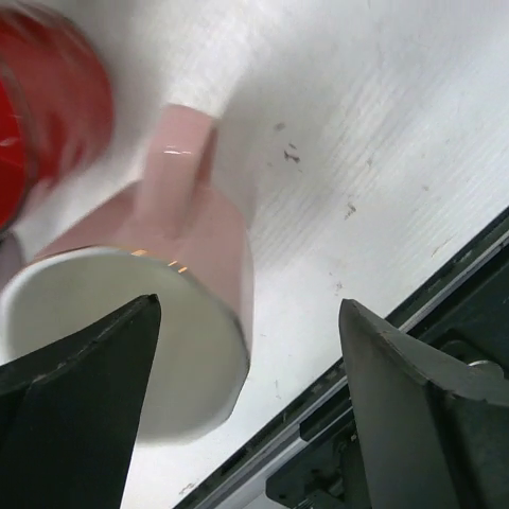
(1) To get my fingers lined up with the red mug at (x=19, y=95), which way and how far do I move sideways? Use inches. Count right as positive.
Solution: -2.7
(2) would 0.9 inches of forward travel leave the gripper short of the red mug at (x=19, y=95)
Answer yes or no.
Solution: Yes.
